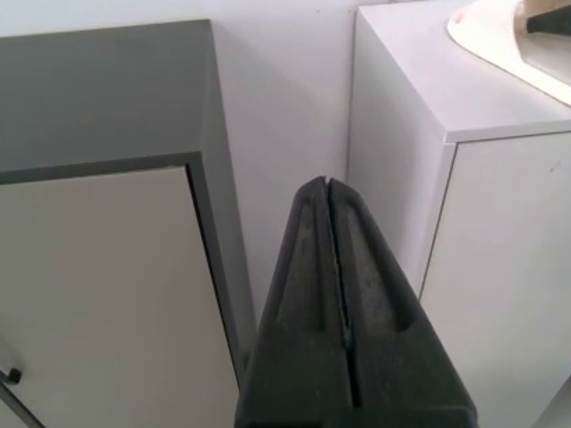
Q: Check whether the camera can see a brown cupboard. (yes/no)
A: no
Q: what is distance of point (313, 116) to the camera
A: 656 millimetres, roughly.
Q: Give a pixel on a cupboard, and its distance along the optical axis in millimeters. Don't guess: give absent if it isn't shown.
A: (28, 96), 418 millimetres
